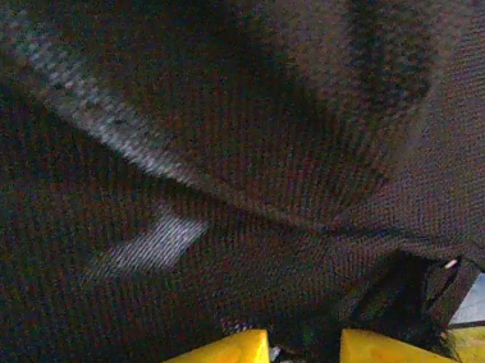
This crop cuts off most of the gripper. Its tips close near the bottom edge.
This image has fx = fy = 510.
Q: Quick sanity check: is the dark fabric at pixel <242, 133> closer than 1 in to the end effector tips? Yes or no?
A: no
